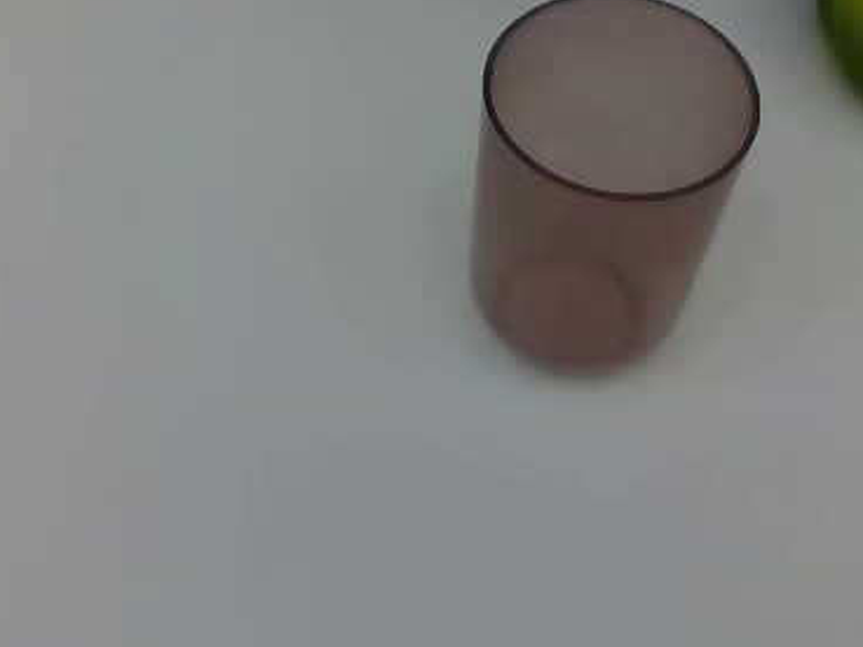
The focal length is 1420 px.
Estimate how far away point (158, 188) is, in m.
0.447
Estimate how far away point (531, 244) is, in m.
0.354
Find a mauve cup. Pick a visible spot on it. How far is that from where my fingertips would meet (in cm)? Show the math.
Where the fingertips would meet: at (434, 541), depth ~ 12.4 cm
Mauve cup: at (622, 106), depth ~ 36.9 cm
Forward = object depth - fingertip depth = 36.9 - 12.4 = 24.5 cm
Right of the fingertips ~ 5.5 cm
Down from the fingertips ~ -5.3 cm
Distance = sqrt(forward**2 + right**2 + down**2) = sqrt(24.5**2 + 5.5**2 + (-5.3)**2) = 25.7 cm
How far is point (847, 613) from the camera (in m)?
0.366
